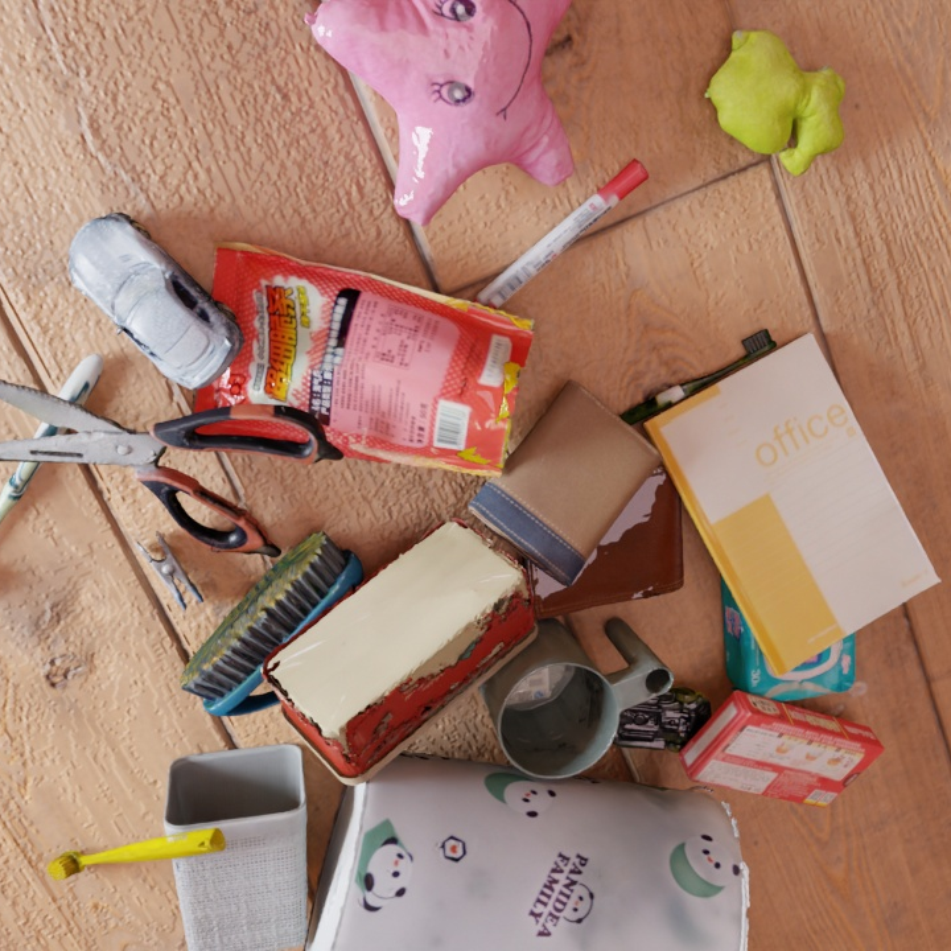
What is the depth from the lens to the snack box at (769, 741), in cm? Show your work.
Edges: (699, 729), (862, 772)
Real span across the line of sight ≈ 12.8 cm
Apparent span = √((862 - 699)² + (772 - 729)²) = 169 px
Focal length ≈ 1210 px
Distance = focal length · real span / apparent span = 1210 · 12.8 / 169 = 91.6 cm
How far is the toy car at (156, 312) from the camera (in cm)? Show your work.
Edges: (81, 227), (225, 371)
Real span across the line of sight ≈ 12.3 cm
Apparent span = √((225 - 81)² + (371 - 227)²) = 204 px
Distance = focal length · real span / apparent span = 1210 · 12.3 / 204 = 73.0 cm
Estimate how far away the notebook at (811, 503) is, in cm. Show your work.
Edges: (726, 376), (857, 631)
Real span across the line of sight ≈ 20.5 cm
Apparent span = √((857 - 726)² + (631 - 376)²) = 287 px
Distance = focal length · real span / apparent span = 1210 · 20.5 / 287 = 86.4 cm
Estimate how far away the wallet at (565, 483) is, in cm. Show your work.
Edges: (619, 417), (516, 548)
Real span across the line of sight ≈ 11.3 cm
Apparent span = √((619 - 516)² + (548 - 417)²) = 167 px
Distance = focal length · real span / apparent span = 1210 · 11.3 / 167 = 81.9 cm
